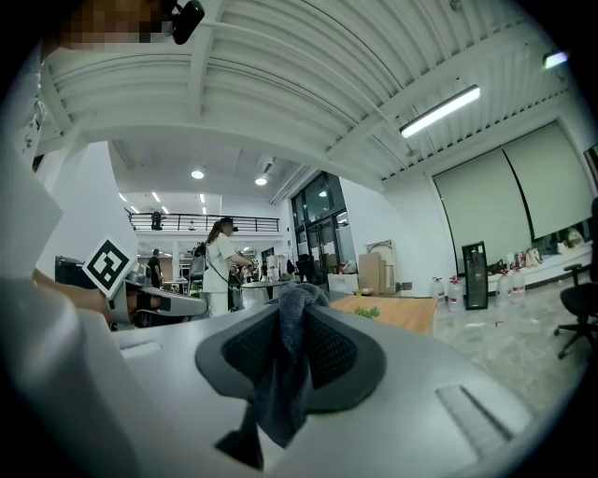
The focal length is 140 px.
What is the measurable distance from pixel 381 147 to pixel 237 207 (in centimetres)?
709.0

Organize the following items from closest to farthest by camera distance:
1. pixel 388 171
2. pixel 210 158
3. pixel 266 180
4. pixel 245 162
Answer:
pixel 388 171 < pixel 210 158 < pixel 245 162 < pixel 266 180

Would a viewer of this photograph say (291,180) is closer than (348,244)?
No

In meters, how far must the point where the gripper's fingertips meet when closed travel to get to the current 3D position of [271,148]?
1.951

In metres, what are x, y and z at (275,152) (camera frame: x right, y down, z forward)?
(-0.280, -1.109, 1.712)

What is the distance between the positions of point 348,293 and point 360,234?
1.696 meters

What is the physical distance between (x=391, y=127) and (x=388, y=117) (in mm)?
536

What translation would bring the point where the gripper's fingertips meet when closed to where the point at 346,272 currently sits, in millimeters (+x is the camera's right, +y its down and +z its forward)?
(1503, 1041, 3917)

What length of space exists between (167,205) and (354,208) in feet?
28.233

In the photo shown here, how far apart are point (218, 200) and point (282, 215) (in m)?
3.741

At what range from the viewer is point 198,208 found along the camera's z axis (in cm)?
656.4

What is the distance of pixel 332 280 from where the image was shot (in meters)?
4.179

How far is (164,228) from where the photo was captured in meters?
5.519

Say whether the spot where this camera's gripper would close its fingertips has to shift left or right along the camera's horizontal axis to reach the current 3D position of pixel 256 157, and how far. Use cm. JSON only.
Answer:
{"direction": "left", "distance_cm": 168.7}

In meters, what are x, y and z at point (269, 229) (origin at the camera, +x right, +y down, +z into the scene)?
(-1.527, -0.375, 7.977)

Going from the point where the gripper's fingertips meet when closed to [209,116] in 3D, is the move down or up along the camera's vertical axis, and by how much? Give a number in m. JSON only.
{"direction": "up", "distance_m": 1.381}

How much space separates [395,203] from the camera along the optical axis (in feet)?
9.825

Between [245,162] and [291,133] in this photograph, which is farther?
[245,162]

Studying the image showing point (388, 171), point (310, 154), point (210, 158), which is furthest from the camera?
point (210, 158)

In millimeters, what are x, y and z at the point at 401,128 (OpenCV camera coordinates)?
(1308, -1339, 1257)

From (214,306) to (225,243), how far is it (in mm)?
684

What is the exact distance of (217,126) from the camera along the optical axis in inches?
46.55

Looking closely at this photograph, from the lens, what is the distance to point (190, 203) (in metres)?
6.380

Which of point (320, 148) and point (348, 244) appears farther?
point (348, 244)

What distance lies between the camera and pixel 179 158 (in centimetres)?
438.5

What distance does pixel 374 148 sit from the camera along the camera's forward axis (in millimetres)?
2064

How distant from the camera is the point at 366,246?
3.669 m
